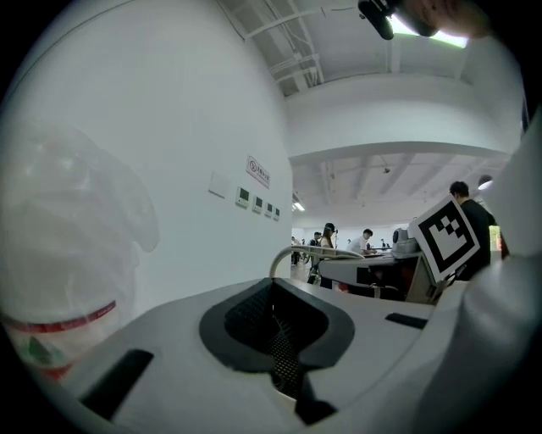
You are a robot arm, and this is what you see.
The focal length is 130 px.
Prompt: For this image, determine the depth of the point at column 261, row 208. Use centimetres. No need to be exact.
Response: roughly 78 centimetres

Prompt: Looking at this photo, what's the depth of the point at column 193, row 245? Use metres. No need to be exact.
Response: roughly 0.39 metres

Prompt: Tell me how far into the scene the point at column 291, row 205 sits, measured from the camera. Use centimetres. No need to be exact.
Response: roughly 131 centimetres

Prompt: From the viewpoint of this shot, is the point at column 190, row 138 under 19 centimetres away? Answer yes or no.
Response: no

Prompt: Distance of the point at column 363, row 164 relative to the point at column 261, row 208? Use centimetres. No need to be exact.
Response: roughly 341 centimetres

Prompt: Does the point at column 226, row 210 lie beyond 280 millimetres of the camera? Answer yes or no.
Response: yes

